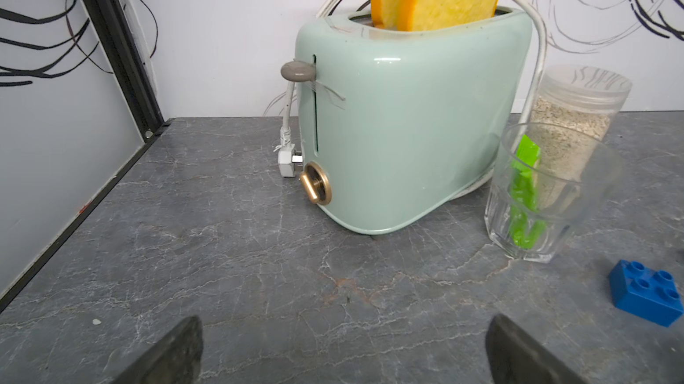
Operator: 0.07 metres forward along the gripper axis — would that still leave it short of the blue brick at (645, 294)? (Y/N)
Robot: Y.
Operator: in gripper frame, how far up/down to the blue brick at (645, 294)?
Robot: Down 0.088 metres.
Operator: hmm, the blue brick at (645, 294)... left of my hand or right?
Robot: Right.
